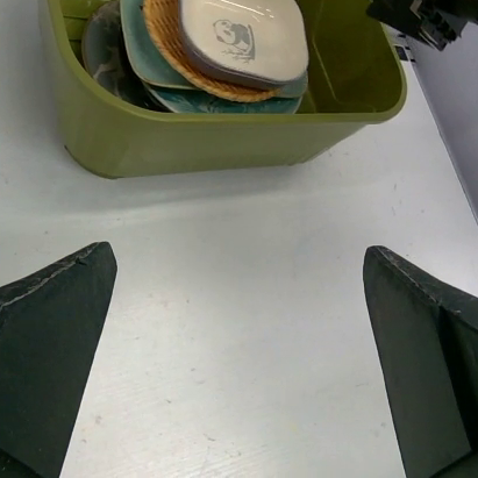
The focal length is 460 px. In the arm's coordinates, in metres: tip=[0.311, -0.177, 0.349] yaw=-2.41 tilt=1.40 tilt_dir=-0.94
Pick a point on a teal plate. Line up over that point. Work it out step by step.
Teal plate: at (138, 36)
Spot straight below the gripper: (69, 372)
Offset right in the picture ≈ -0.008 m, ignoring height (the point only appears right of the landing spot because of the viewpoint)
Offset up in the picture ≈ 0.302 m
Picture right, in the arm's axes = (cos(yaw), sin(yaw)) = (cos(-2.41), sin(-2.41)) = (-0.744, -0.668)
Picture up, in the arm's axes = (-sin(yaw), cos(yaw)) = (0.668, -0.744)
Move = offset right × picture right + offset up × picture up = -0.008 × (-0.744, -0.668) + 0.302 × (0.668, -0.744) = (0.208, -0.219) m
Goal = tip + move = (0.311, -0.177) + (0.208, -0.219) = (0.519, -0.396) m
Length of the move = √(0.208² + (-0.219)²) = 0.302 m
Lined up to begin with (within 0.02 m)? 0.302 ≥ 0.02, so no
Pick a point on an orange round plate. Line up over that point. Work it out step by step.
Orange round plate: at (168, 31)
Spot straight below the gripper: (69, 372)
Offset right in the picture ≈ 0.016 m
Offset up in the picture ≈ 0.308 m
Picture right, in the arm's axes = (cos(yaw), sin(yaw)) = (cos(-2.41), sin(-2.41)) = (-0.744, -0.668)
Picture up, in the arm's axes = (-sin(yaw), cos(yaw)) = (0.668, -0.744)
Move = offset right × picture right + offset up × picture up = 0.016 × (-0.744, -0.668) + 0.308 × (0.668, -0.744) = (0.194, -0.240) m
Goal = tip + move = (0.311, -0.177) + (0.194, -0.240) = (0.505, -0.417) m
Length of the move = √(0.194² + (-0.240)²) = 0.309 m
Lined up to begin with (within 0.02 m)? 0.309 ≥ 0.02, so no
